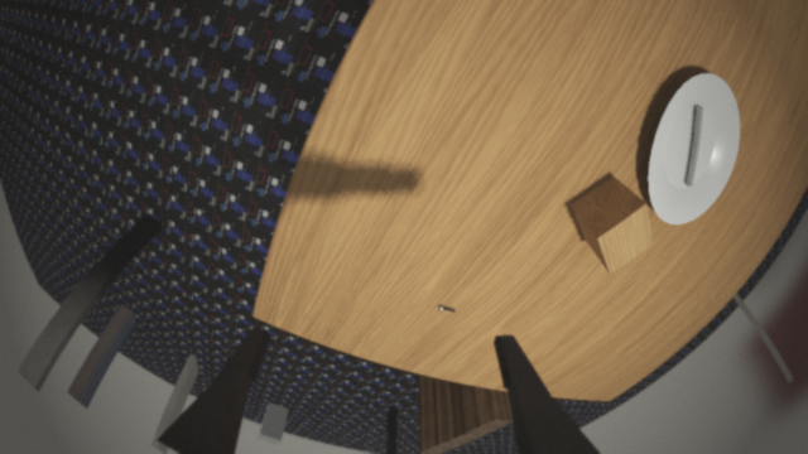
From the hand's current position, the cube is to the right.
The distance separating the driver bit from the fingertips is 30.2 centimeters.
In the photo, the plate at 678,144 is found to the right of the gripper.
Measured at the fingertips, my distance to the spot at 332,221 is 13.7 centimeters.
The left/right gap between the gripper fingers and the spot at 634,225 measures 17.9 centimeters to the right.
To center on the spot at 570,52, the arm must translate right.
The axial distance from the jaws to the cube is 8.0 centimeters.
